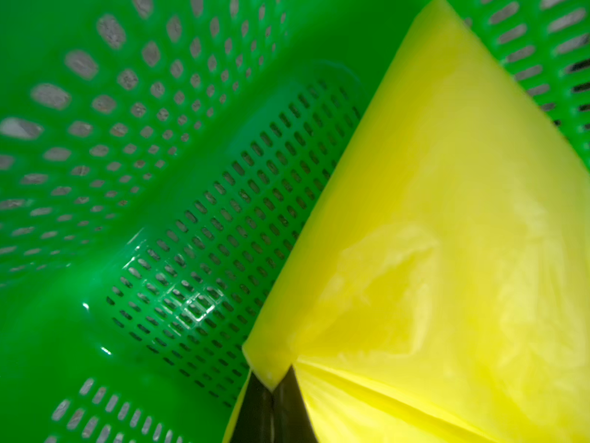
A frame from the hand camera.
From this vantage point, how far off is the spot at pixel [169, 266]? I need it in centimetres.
Roughly 17 cm.

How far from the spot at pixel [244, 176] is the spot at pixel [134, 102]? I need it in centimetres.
Roughly 8 cm.

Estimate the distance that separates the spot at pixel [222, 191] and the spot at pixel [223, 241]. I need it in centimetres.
Roughly 3 cm.

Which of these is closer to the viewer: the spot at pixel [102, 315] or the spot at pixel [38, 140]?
The spot at pixel [38, 140].

